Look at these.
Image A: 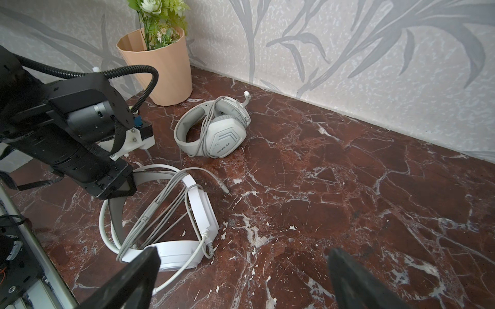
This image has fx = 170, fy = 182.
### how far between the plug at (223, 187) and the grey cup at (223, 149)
Roughly 8.5cm

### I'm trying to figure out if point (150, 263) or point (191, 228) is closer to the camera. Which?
Point (150, 263)

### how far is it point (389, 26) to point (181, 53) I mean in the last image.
Roughly 54.2cm

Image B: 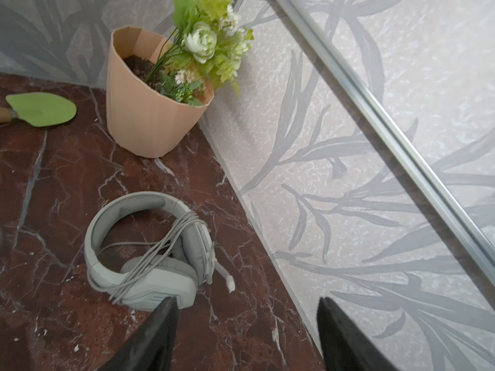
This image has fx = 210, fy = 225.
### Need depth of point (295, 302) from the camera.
Roughly 55.4cm

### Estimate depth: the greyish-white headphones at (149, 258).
Roughly 29.7cm

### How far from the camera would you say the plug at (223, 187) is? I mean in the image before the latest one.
Roughly 41.7cm

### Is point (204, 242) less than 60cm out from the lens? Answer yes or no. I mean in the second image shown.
Yes

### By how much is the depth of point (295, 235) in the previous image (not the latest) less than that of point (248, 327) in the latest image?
8.7cm

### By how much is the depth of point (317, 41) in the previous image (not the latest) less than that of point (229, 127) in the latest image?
15.1cm

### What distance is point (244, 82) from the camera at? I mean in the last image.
Roughly 60.3cm

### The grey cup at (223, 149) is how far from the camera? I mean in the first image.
Roughly 43.1cm

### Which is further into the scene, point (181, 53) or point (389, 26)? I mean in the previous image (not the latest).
Point (181, 53)

